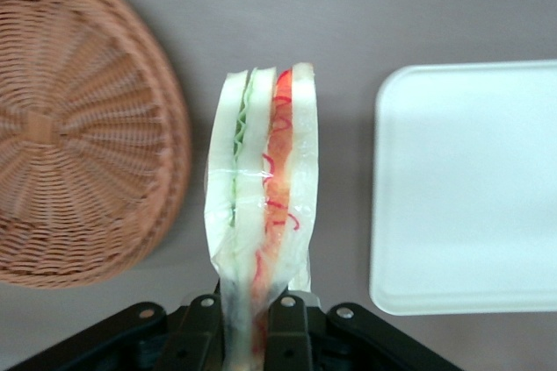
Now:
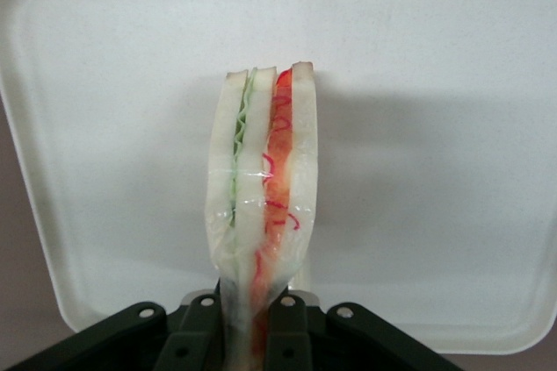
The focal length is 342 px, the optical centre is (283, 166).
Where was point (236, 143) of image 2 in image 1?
moved
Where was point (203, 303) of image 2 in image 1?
on the gripper
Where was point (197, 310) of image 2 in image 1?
on the gripper
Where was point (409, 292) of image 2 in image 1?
out of view
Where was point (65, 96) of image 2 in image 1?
[404, 139]
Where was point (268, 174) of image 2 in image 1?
moved
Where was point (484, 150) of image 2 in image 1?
out of view
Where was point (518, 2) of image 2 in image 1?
out of view
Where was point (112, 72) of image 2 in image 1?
[440, 121]
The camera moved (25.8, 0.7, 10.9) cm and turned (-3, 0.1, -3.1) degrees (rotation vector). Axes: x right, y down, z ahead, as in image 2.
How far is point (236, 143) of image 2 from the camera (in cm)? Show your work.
Match in image 1: it moved, so can't triangulate
Depth by eye ≈ 13.2 cm
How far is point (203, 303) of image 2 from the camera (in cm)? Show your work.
Match in image 1: it moves with the camera, so can't triangulate
Depth by eye ≈ 11.6 cm
